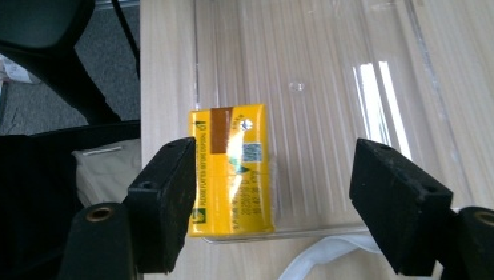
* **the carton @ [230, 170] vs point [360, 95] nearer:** the carton @ [230, 170]
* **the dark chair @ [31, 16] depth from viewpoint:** 10.4 in
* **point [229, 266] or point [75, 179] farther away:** point [75, 179]
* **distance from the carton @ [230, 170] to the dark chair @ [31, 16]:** 10.3 in
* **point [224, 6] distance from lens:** 12.1 in
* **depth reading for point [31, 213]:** 11.8 in
